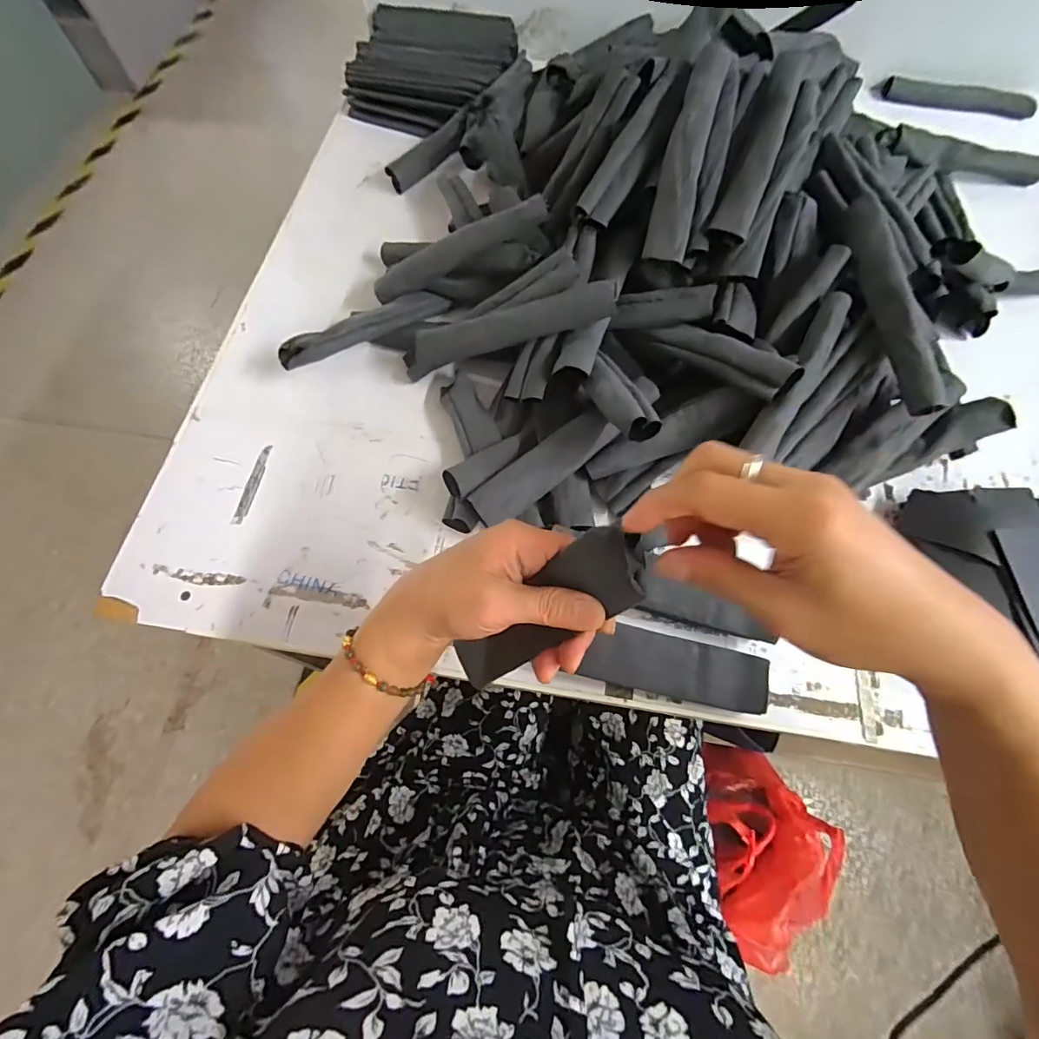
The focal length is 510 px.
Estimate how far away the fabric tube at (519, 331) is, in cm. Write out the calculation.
Endpoints: (406, 360), (615, 292)
Real span ~ 19.8 cm
Span in the image = sqrt((615 - 406)**2 + (360 - 292)**2) = 220 px
Depth = focal length * real span / span in the image = 510 * 19.8 / 220 = 45.9 cm
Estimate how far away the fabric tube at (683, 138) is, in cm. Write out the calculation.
Endpoints: (716, 41), (659, 260)
Real span ~ 19.6 cm
Span in the image = sqrt((716 - 659)**2 + (260 - 41)**2) = 226 px
Depth = focal length * real span / span in the image = 510 * 19.6 / 226 = 44.2 cm
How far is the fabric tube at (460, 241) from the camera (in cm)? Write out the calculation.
Endpoints: (374, 291), (547, 209)
Real span ~ 18.8 cm
Span in the image = sqrt((547 - 374)**2 + (291 - 209)**2) = 191 px
Depth = focal length * real span / span in the image = 510 * 18.8 / 191 = 50.2 cm
